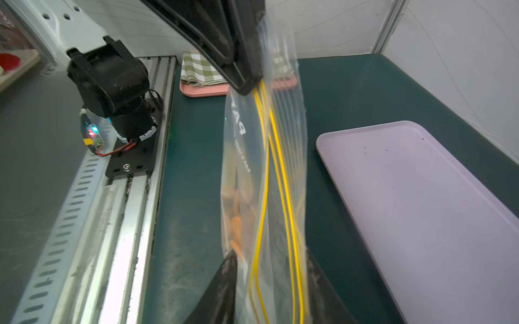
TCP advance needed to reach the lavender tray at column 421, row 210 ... 18.1 centimeters
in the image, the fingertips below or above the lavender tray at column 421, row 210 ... below
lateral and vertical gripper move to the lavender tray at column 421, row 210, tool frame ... 26.3 centimeters to the right; 12.8 centimeters down
